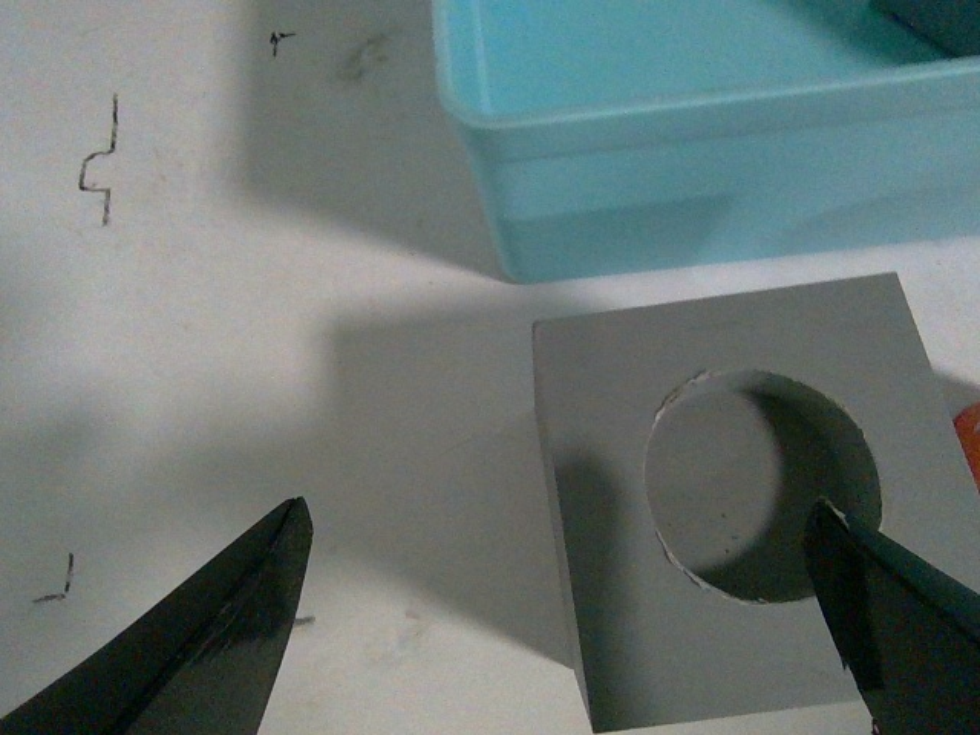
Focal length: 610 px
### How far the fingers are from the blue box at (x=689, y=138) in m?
About 0.100 metres.

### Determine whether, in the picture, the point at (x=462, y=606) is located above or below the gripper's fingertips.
Below.

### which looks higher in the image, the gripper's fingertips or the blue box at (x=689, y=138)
The blue box at (x=689, y=138).

